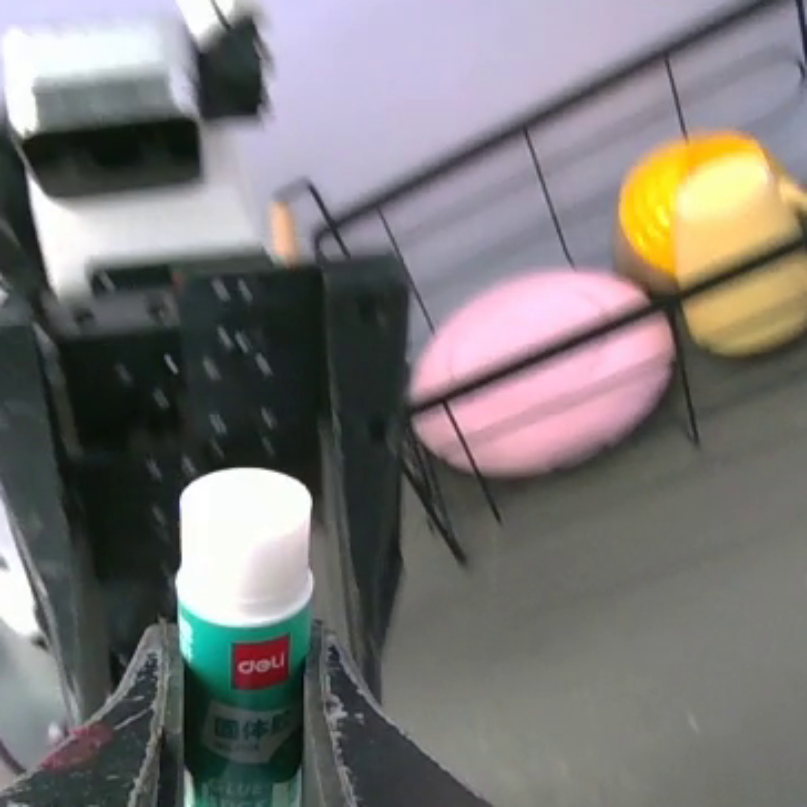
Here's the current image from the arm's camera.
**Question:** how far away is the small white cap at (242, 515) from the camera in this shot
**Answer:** 10.9 centimetres

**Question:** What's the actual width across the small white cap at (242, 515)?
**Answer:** 1.7 centimetres

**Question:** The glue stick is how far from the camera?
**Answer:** 11.2 centimetres

